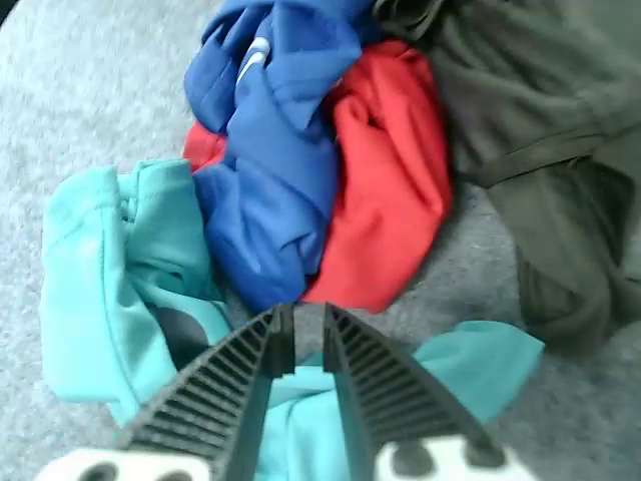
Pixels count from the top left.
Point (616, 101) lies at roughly 6.5 inches from the camera.
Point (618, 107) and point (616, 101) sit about 0.1 inches from each other.
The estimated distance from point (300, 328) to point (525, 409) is 4.5 inches.
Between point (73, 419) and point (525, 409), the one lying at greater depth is point (73, 419).
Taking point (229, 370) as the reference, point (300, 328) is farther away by 5.6 inches.
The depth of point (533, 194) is 8.0 inches.
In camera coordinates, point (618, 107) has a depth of 6.5 inches.
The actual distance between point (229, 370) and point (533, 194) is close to 6.3 inches.
